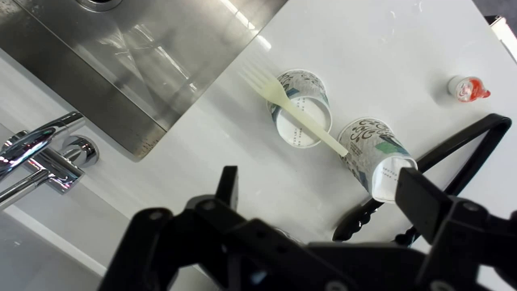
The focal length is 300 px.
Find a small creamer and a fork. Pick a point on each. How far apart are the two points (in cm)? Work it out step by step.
Small creamer: at (466, 89), depth ≈ 38.4 cm
Fork: at (305, 119), depth ≈ 32.0 cm
Gap in the image plane ≈ 22.2 cm
Depth gap = 38.4 - 32.0 = 6.4 cm
Total distance = √(gap in the image plane² + depth gap²) = √(22.2² + 6.4²) = 23.1 cm
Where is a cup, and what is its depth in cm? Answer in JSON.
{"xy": [309, 87], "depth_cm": 34.2}
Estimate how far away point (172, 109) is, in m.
0.488
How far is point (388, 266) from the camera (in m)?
0.087
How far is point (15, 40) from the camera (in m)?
0.447
